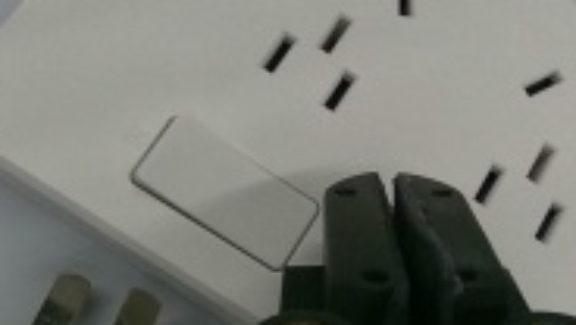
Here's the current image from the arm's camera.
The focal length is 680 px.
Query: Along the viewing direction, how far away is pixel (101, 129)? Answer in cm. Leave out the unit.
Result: 11.6
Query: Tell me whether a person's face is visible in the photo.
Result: No, there isn't one.
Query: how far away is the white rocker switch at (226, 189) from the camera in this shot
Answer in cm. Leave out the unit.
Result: 11.3
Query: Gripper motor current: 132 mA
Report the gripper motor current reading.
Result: The gripper motor current is 132 mA.
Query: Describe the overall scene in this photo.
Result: A pale panel with a rounded rectangular piece set into it and several dark slots fills most of the view, tilted at an angle. Dark gripper jaws reach in from the bottom edge, and two blurry brownish prongs show at the lower left.
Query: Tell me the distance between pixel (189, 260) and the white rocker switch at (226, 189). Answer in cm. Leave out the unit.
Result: 1.3
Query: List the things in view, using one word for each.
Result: panel, switch, slots, gripper, prongs
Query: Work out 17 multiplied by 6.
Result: It's 102.
